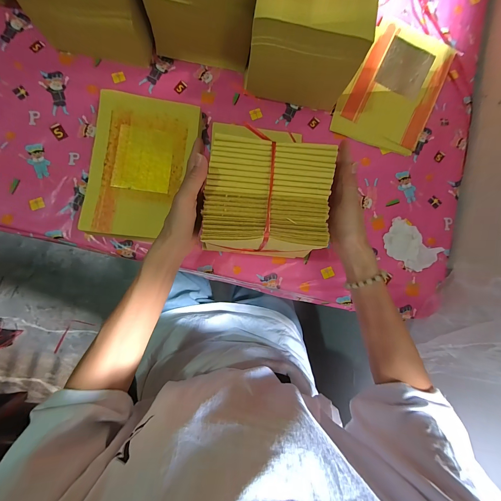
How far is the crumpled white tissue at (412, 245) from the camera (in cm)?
45.9
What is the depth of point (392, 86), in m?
0.488
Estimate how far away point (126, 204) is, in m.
0.413
